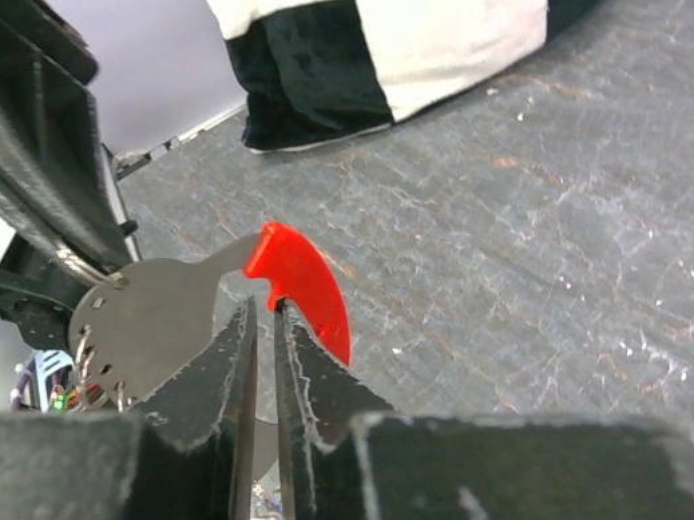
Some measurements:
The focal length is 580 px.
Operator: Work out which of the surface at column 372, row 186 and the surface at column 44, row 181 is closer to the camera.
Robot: That's the surface at column 44, row 181.
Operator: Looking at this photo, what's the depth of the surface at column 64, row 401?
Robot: That's 47.6 cm.
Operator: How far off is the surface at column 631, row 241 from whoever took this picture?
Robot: Around 44.9 cm.
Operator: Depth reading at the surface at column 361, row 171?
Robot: 55.7 cm from the camera.
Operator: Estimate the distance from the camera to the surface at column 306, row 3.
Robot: About 50.0 cm.
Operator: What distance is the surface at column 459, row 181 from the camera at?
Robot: The camera is 52.3 cm from the surface at column 459, row 181.
